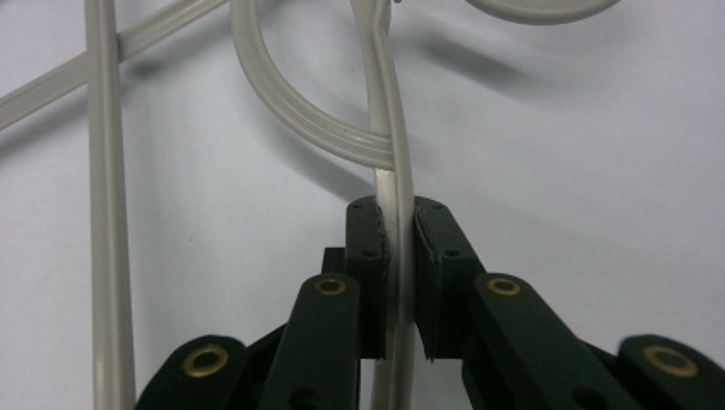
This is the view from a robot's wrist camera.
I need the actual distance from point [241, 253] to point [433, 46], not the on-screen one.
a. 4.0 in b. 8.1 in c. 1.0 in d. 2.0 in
a. 4.0 in
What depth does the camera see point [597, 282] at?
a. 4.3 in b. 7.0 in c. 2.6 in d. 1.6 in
a. 4.3 in
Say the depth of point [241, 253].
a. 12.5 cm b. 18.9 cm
a. 12.5 cm
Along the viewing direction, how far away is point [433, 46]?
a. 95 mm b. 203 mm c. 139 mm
c. 139 mm
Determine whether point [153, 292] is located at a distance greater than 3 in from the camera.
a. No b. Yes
b. Yes
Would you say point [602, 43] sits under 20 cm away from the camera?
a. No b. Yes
b. Yes
